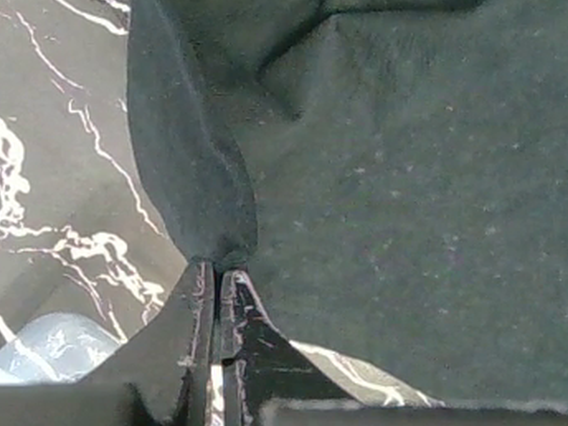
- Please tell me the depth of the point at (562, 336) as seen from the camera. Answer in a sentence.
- The z-distance from the camera to the point at (562, 336) is 0.301 m.
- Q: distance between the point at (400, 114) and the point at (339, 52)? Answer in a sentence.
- The direct distance between the point at (400, 114) and the point at (339, 52) works out to 0.037 m.
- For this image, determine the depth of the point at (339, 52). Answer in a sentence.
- The distance between the lens and the point at (339, 52) is 0.247 m.
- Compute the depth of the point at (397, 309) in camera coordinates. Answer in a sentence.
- From the lens, the point at (397, 309) is about 0.308 m away.
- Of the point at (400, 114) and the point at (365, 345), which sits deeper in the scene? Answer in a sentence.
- Out of the point at (400, 114) and the point at (365, 345), the one further from the camera is the point at (365, 345).
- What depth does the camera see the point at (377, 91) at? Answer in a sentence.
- The distance between the lens and the point at (377, 91) is 0.257 m.
